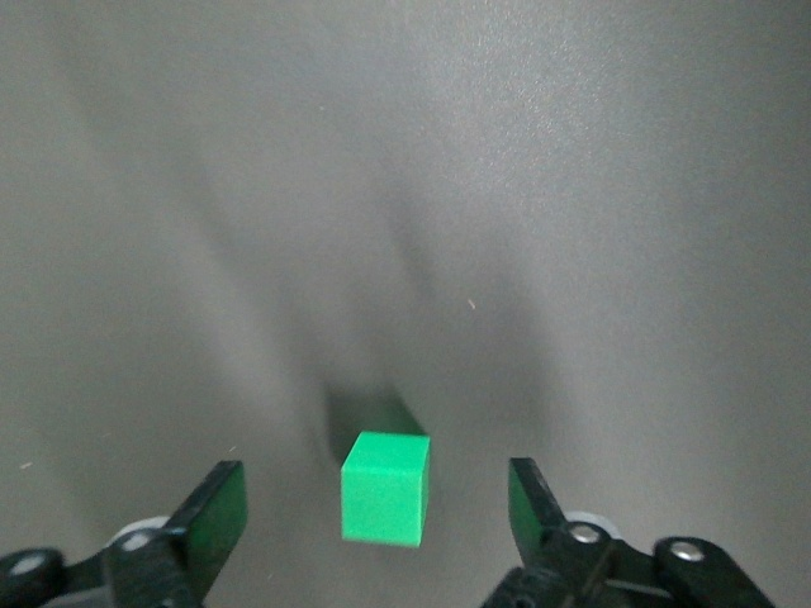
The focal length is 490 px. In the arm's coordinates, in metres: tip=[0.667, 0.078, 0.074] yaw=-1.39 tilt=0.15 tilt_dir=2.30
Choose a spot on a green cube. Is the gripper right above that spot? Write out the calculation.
Green cube: pixel (384, 474)
Where the gripper would land: (407, 412)
Gap right in the image ≈ -0.006 m
Gap up in the image ≈ -0.015 m
Image right, in the arm's axes = (cos(yaw), sin(yaw)) = (cos(-1.39), sin(-1.39)) = (0.180, -0.984)
Image up, in the arm's axes = (-sin(yaw), cos(yaw)) = (0.984, 0.180)
Move = gap right * image right + gap up * image up = -0.006 * (0.180, -0.984) + (-0.015) * (0.984, 0.180) = (-0.016, 0.003) m
New position = tip + move = (0.667, 0.078) + (-0.016, 0.003) = (0.651, 0.081) m
Distance to move = sqrt((-0.016)^2 + 0.003^2) = 0.016 m
Lined up (within 0.02 m)? 0.016 < 0.02, so yes
